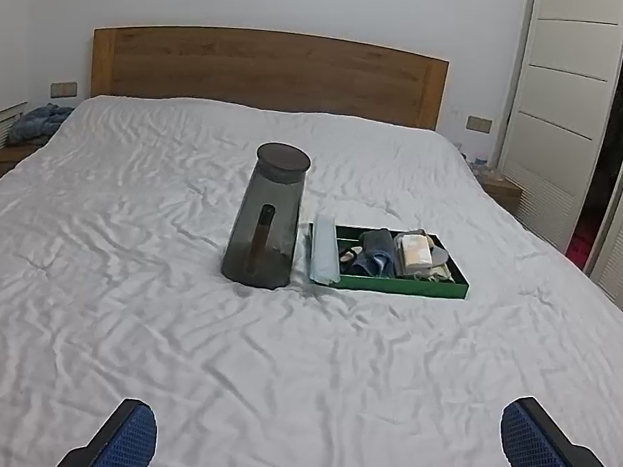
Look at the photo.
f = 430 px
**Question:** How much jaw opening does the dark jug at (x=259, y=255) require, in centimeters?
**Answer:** 9.2 cm

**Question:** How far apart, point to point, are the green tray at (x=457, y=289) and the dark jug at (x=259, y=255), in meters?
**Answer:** 0.355 m or so.

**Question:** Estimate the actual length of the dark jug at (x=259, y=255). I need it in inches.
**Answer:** Best guess, 8.9 in.

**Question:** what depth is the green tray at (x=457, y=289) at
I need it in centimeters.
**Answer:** It's 74.1 cm away.

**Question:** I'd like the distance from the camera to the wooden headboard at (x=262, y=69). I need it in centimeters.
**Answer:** Estimated at 173.7 cm.

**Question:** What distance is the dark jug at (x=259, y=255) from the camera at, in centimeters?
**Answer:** Looks like 64.0 cm.

